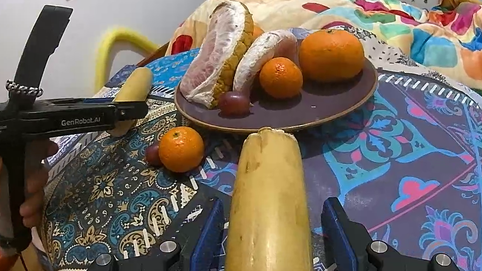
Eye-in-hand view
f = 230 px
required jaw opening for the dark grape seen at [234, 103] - 3 cm.
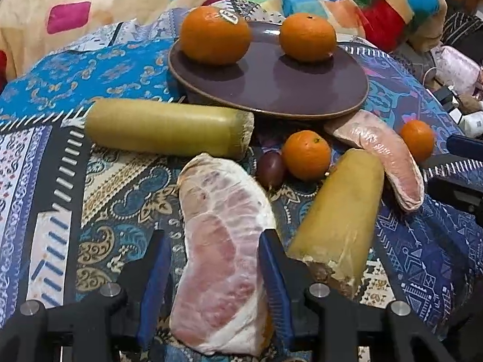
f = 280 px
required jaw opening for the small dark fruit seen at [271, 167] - 2 cm.
